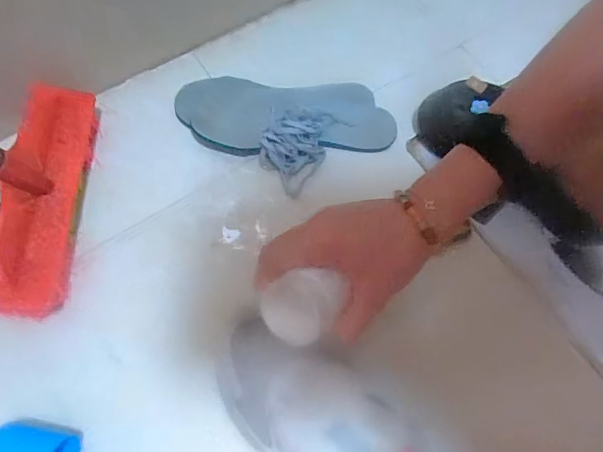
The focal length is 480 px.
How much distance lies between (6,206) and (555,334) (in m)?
0.53

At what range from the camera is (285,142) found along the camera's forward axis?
529 mm

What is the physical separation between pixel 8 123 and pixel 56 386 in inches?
11.45

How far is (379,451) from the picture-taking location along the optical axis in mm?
327

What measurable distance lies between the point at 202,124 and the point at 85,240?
174mm

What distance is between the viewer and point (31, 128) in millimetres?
477

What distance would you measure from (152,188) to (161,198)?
1.7 centimetres

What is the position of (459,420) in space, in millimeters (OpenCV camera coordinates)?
(150, 184, 441)

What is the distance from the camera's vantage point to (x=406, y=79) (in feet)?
1.99

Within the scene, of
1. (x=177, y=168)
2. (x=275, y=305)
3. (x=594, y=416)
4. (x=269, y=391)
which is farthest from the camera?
(x=177, y=168)

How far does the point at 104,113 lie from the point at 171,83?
0.277 ft

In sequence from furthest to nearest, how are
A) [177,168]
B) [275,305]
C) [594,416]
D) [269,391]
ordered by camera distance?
1. [177,168]
2. [594,416]
3. [269,391]
4. [275,305]

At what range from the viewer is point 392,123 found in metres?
0.54

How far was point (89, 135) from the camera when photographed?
54.5cm

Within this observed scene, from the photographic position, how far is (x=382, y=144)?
1.763 ft

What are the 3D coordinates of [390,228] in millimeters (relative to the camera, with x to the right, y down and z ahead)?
(63, 2, 334)

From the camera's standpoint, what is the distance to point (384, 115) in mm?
546

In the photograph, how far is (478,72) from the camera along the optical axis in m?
0.61

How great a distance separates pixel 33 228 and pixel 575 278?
534mm

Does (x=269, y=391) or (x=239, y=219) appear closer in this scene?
(x=269, y=391)

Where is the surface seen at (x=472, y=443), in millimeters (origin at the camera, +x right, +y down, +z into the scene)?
(159, 203, 433)

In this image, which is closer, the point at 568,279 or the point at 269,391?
the point at 269,391

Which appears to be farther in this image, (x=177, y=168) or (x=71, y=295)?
(x=177, y=168)
